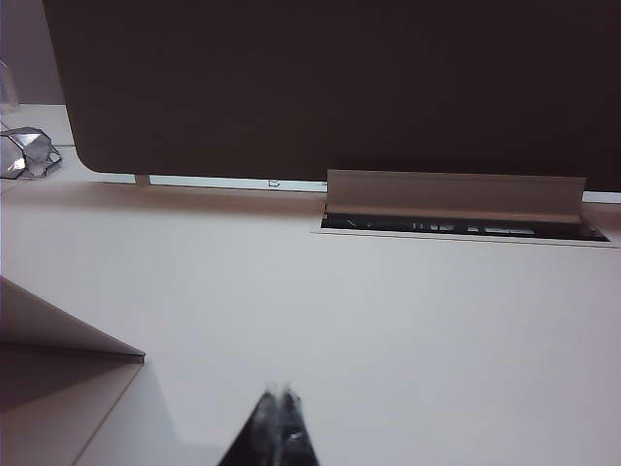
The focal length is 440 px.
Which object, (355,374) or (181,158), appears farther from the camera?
(181,158)

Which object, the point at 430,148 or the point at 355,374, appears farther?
the point at 430,148

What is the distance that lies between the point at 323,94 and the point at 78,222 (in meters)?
0.391

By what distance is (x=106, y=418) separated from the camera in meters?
0.309

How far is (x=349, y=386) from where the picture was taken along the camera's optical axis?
0.327 meters

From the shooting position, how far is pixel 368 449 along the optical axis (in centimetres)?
27.9

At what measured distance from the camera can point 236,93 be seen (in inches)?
23.60

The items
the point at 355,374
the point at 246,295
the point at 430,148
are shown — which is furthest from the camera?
the point at 430,148

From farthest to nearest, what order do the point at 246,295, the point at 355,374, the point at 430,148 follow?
the point at 430,148
the point at 246,295
the point at 355,374

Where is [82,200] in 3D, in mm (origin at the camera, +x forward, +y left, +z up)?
(719, 378, 50)

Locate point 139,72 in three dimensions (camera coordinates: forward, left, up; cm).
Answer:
(60.8, 24.2, 21.8)

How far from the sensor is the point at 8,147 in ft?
2.461

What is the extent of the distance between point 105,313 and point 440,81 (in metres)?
0.461

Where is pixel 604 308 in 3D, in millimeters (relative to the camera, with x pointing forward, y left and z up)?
(405, -264, -70)

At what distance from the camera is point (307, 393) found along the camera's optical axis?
323mm

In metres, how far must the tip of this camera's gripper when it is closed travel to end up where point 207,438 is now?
0.227

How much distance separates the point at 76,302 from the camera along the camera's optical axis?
44.6 cm

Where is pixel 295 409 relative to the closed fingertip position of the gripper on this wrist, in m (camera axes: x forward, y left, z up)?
(0.214, 0.006, -0.087)

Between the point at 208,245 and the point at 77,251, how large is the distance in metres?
0.162

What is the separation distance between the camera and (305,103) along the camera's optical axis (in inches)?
23.28

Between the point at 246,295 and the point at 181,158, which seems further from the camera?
the point at 181,158

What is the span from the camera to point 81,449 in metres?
0.285

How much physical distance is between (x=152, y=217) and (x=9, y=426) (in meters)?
0.375

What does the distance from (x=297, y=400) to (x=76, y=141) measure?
1.856 feet

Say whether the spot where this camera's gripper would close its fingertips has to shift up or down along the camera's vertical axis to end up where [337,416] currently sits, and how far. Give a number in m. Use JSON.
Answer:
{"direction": "down", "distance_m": 0.089}

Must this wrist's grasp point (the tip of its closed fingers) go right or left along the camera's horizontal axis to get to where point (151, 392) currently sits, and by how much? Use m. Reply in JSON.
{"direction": "left", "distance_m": 0.113}

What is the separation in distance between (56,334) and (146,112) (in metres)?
0.388
